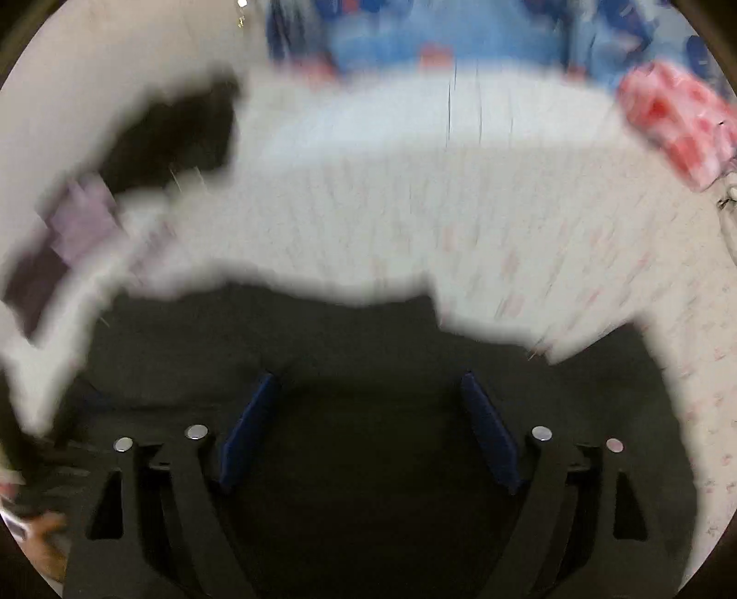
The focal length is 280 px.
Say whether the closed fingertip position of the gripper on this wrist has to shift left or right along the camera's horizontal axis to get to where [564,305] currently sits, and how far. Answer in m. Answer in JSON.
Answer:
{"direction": "right", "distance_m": 0.154}

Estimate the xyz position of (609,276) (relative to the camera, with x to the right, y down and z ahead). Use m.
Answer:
(0.213, -0.021, 0.182)

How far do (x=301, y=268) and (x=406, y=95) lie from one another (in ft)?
1.478

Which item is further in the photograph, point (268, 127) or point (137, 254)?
point (268, 127)

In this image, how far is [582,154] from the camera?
0.289m

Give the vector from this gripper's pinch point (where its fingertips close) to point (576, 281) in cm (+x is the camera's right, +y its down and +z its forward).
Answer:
(17.4, -5.2, 6.2)

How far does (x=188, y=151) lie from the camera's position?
19.03 inches

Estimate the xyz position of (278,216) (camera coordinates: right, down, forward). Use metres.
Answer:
(-0.116, -0.110, 0.350)

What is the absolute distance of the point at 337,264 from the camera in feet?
0.891

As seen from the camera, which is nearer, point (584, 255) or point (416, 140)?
point (584, 255)

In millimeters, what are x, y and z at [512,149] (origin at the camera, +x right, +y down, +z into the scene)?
(210, -217, 330)

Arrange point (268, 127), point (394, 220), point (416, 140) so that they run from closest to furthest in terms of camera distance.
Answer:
point (394, 220), point (416, 140), point (268, 127)

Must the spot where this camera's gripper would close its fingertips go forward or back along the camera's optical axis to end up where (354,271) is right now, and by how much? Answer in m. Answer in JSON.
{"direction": "forward", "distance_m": 0.132}

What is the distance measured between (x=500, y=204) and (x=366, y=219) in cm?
14.7

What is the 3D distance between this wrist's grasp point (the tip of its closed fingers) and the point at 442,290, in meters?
0.119

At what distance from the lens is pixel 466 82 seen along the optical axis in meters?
0.432

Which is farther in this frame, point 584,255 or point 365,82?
point 365,82

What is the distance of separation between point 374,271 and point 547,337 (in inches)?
6.12

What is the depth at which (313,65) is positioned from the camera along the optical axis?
2.031ft

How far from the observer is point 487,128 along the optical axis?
0.377 metres

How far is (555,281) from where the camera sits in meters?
0.197

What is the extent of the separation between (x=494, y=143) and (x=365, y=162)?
0.202 meters

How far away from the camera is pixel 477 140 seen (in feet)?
1.197

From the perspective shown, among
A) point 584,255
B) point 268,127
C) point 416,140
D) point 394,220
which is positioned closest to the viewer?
point 584,255

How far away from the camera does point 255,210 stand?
14.73 inches

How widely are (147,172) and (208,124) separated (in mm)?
184

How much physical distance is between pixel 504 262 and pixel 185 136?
691mm
